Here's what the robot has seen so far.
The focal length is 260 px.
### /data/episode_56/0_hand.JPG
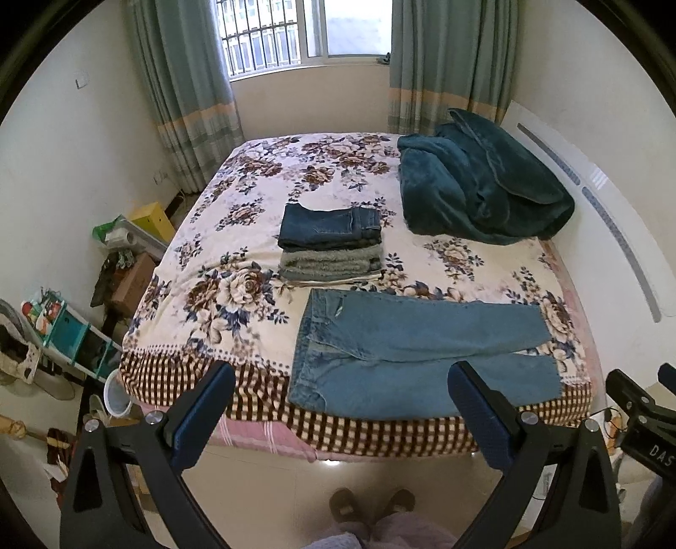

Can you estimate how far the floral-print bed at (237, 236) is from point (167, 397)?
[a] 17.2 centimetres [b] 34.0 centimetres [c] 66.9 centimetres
[c] 66.9 centimetres
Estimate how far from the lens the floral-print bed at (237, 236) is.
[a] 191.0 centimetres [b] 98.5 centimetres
[b] 98.5 centimetres
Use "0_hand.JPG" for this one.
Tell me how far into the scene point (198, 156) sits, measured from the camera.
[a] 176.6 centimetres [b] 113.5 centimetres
[a] 176.6 centimetres
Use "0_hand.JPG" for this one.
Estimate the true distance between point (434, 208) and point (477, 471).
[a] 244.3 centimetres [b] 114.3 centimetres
[b] 114.3 centimetres
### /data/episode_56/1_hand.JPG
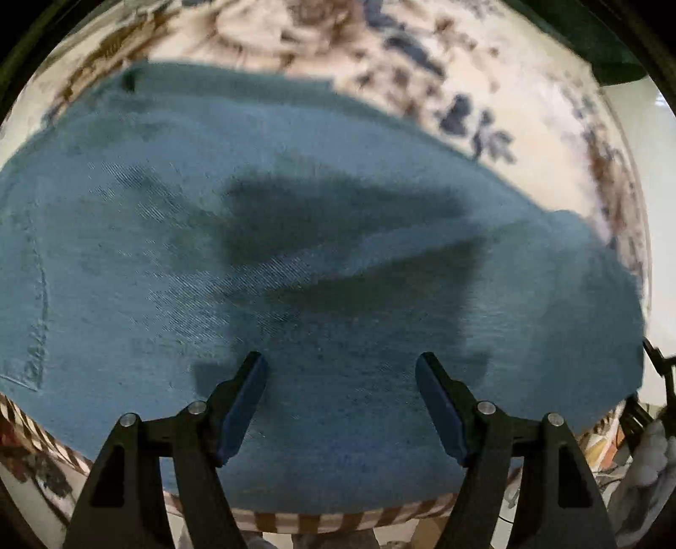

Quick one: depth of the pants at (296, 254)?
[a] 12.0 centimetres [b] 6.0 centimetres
[a] 12.0 centimetres
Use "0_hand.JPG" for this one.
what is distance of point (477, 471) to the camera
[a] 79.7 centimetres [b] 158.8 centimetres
[a] 79.7 centimetres
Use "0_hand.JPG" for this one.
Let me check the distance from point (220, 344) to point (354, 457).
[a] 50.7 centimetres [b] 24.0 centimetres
[a] 50.7 centimetres
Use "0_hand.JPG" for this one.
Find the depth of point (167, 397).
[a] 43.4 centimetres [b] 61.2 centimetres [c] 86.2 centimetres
[b] 61.2 centimetres
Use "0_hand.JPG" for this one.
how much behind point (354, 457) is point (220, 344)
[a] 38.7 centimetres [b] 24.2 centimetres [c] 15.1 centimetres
[c] 15.1 centimetres
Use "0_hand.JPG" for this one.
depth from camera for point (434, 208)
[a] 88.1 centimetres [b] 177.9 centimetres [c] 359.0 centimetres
[a] 88.1 centimetres
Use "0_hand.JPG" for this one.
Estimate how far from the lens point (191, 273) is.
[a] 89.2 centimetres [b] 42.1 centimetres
[a] 89.2 centimetres
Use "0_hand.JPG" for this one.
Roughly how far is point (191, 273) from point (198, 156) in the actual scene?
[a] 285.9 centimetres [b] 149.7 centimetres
[b] 149.7 centimetres
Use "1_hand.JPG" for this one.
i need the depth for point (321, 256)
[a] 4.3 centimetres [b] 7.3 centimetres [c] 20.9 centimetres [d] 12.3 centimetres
[d] 12.3 centimetres
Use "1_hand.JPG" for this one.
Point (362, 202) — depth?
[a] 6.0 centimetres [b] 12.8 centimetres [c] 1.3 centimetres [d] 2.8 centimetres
[b] 12.8 centimetres
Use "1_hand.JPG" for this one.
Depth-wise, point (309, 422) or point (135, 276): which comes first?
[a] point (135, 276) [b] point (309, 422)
[a] point (135, 276)
